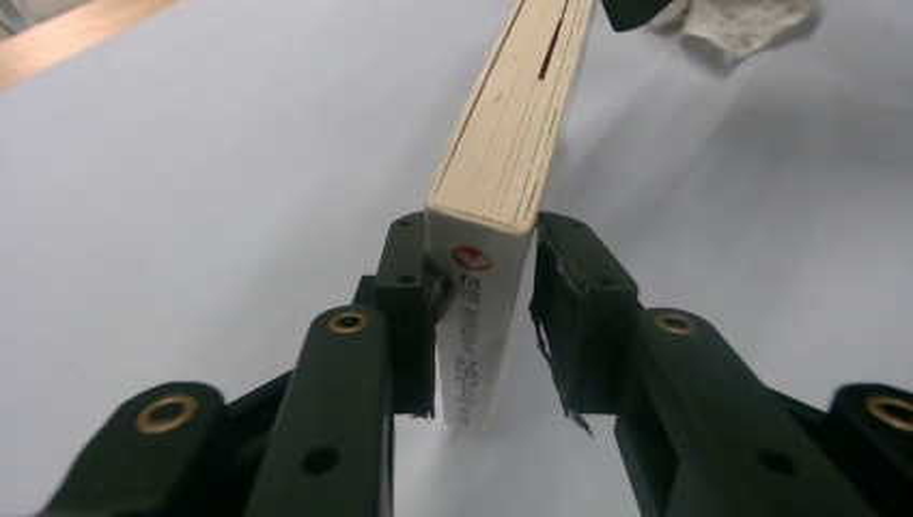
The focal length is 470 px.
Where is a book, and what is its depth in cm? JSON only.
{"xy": [483, 201], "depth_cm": 8.1}
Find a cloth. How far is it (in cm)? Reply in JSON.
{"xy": [737, 24], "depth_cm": 31.8}
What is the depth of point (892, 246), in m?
0.23
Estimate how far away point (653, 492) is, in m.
0.06
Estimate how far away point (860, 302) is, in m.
0.22
